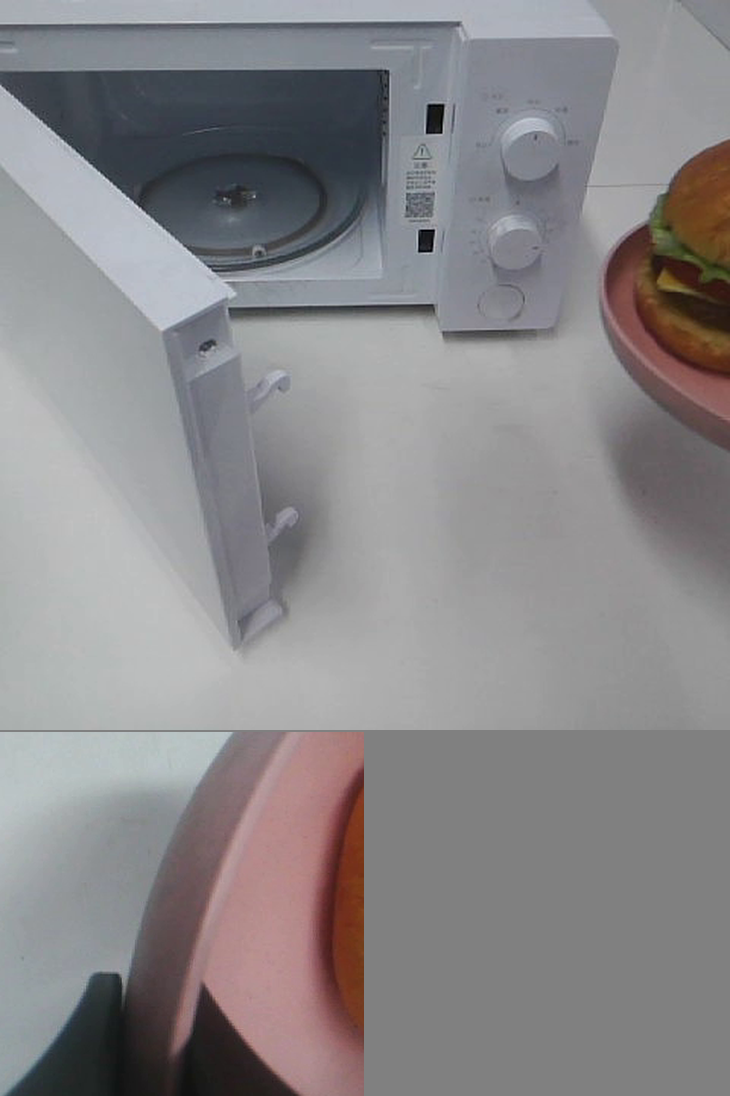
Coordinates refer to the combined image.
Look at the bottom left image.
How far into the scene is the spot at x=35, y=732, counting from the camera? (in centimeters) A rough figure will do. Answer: Depth: 27 cm.
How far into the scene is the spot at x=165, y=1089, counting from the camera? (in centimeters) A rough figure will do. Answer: Depth: 9 cm.
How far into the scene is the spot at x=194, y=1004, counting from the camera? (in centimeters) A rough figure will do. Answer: Depth: 9 cm.
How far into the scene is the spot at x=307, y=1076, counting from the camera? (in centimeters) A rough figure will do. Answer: Depth: 16 cm.
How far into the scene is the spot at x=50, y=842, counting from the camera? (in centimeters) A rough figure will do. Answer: Depth: 28 cm.
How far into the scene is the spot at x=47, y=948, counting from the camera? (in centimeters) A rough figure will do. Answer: Depth: 29 cm.
